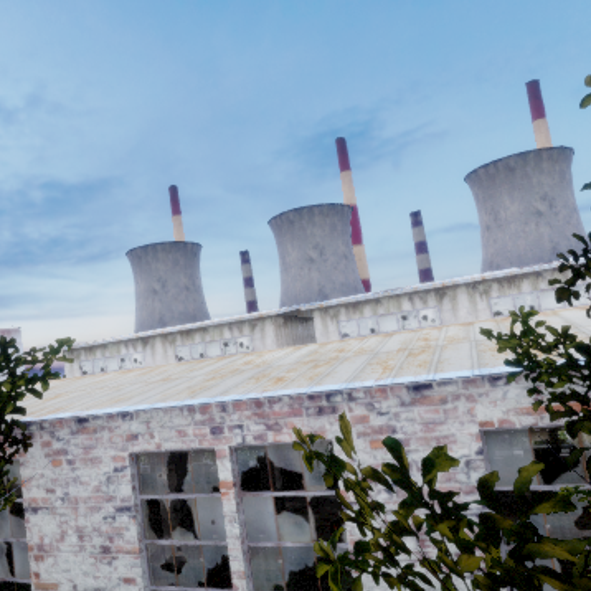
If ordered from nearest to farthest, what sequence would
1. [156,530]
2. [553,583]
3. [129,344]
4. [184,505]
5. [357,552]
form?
[553,583]
[357,552]
[184,505]
[156,530]
[129,344]

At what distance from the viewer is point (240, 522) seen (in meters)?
8.31

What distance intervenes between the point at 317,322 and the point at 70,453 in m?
22.5

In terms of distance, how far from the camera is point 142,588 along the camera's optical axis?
872 centimetres

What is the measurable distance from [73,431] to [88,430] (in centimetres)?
35

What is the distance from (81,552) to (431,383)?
22.7 feet

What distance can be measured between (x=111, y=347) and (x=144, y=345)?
274 cm

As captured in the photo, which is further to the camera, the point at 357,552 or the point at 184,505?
the point at 184,505

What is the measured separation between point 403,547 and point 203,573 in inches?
551

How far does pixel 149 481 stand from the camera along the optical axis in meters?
22.7

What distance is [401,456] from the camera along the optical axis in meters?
1.50

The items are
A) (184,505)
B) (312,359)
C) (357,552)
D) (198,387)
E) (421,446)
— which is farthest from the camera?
(184,505)

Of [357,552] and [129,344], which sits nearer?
[357,552]

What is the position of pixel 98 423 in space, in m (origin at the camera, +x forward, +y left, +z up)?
(9.19, 3.60, -2.36)

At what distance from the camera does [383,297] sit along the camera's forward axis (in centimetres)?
3010

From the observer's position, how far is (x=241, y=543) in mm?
8245

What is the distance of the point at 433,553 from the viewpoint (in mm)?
7351

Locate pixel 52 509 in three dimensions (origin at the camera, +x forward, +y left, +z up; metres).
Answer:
(9.41, 4.61, -4.06)

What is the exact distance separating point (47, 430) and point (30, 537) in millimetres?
2110

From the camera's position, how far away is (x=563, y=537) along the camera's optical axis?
45.6 feet

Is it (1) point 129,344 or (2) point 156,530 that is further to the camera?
(1) point 129,344

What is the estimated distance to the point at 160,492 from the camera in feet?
39.7

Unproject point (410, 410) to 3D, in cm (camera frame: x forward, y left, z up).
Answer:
(756, -156, -164)
